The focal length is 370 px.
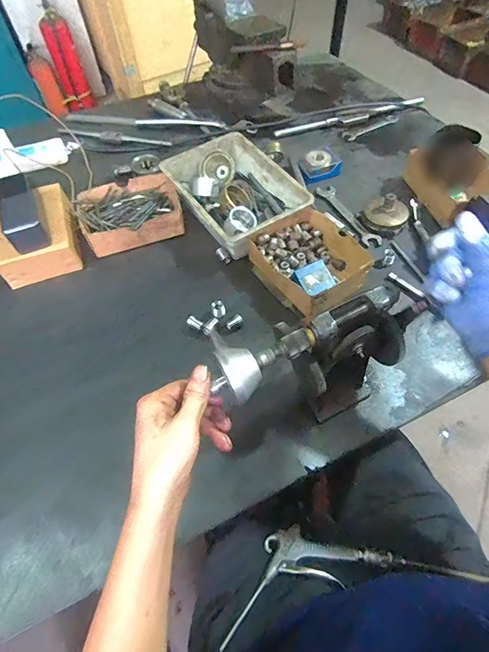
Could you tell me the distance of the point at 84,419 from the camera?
485 mm

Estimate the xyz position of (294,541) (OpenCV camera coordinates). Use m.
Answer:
(0.070, 0.302, 0.523)

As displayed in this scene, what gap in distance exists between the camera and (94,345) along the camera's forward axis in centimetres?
56.2

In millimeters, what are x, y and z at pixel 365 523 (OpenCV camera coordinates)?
(170, 278, 526)

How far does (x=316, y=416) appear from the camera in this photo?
48.5 centimetres

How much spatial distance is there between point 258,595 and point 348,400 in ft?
0.887

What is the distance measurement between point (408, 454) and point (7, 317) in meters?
0.661

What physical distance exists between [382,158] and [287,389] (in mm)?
588

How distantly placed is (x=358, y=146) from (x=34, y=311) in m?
0.726

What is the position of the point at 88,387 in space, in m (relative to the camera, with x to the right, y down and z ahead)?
(-0.216, 0.086, 0.518)

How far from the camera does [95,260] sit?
0.642m

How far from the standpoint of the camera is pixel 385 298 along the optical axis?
37.5 cm

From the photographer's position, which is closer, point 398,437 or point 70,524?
point 70,524

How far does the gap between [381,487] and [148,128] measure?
86.0 centimetres

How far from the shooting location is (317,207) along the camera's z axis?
713 millimetres

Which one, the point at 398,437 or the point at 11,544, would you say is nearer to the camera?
the point at 11,544

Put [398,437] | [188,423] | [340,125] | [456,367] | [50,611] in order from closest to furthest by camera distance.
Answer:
[188,423] < [50,611] < [456,367] < [398,437] < [340,125]

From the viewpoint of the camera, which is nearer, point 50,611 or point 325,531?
point 50,611

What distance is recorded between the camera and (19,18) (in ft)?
5.769

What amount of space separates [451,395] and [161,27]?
2106mm

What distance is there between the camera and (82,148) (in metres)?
0.812

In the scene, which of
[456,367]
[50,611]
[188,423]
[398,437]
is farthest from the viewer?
[398,437]

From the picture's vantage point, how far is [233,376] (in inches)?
12.64
